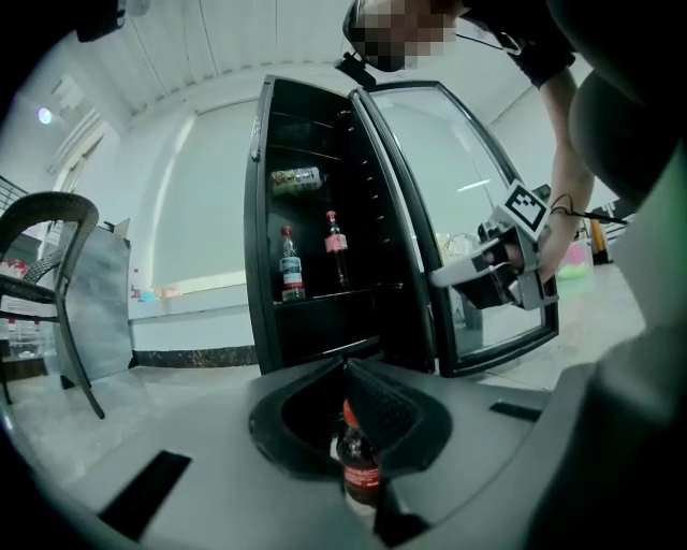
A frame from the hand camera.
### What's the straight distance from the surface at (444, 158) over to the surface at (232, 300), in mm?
2622

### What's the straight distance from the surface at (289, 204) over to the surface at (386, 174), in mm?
387

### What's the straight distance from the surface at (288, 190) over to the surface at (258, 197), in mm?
395

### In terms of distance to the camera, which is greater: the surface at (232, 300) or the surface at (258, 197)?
surface at (232, 300)

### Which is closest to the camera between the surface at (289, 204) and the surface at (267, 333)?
surface at (267, 333)

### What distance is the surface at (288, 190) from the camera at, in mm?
567

